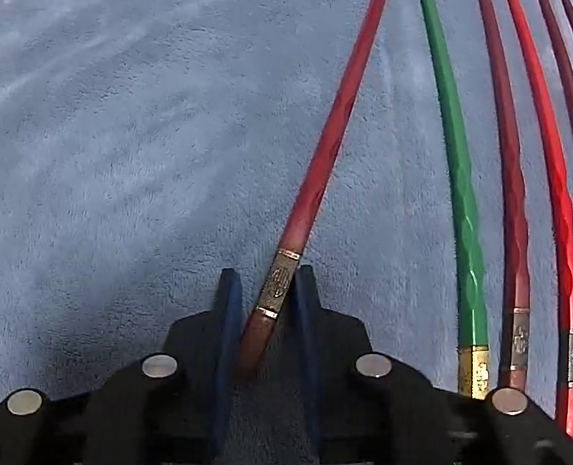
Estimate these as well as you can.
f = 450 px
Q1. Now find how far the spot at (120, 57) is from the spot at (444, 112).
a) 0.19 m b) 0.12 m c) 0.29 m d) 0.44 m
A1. b) 0.12 m

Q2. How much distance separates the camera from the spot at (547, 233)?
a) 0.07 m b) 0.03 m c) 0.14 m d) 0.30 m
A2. c) 0.14 m

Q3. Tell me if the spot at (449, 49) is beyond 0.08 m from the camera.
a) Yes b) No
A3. a) Yes

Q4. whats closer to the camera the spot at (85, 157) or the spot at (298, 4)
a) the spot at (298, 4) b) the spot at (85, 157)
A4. b) the spot at (85, 157)

